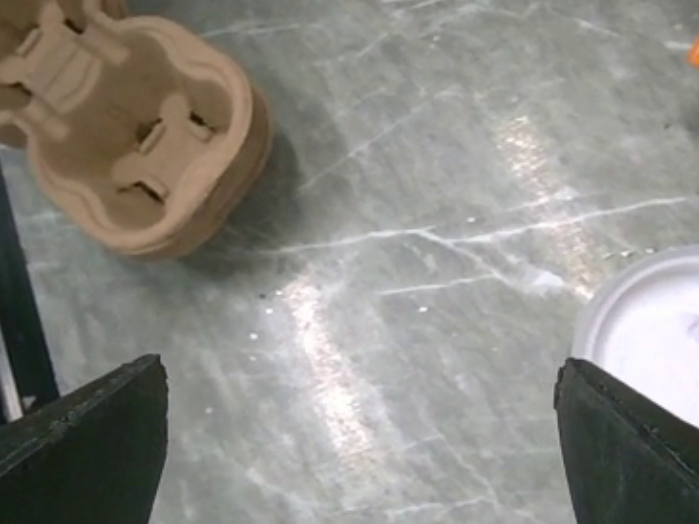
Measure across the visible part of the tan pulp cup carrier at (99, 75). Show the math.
Real span ≈ 9.2 cm
Edges: (32, 167), (145, 15)
Span in the image = √((145 - 32)² + (167 - 15)²) = 189 px
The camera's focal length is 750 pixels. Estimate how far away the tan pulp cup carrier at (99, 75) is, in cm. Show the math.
Depth = focal length × real span / span in the image = 750 × 9.2 / 189 = 36.5 cm
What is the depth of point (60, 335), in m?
0.418
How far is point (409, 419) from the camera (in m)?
0.358
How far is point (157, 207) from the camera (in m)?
0.383
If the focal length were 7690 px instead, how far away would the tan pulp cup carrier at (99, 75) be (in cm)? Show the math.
Depth = focal length × real span / span in the image = 7690 × 9.2 / 189 = 374.3 cm
